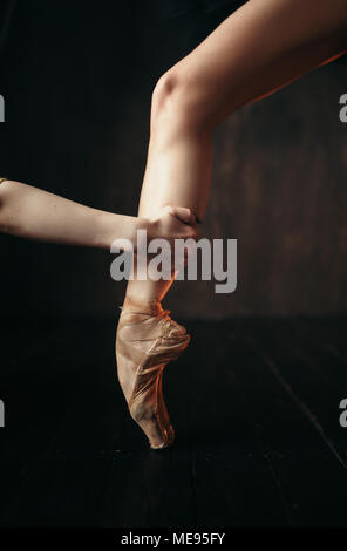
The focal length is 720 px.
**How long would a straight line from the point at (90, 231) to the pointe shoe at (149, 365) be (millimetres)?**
239

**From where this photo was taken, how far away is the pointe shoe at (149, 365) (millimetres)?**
1149

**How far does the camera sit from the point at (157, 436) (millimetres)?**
1206

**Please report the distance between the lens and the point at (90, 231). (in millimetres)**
1069

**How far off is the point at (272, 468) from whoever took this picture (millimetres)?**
1145

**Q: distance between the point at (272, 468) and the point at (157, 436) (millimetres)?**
198

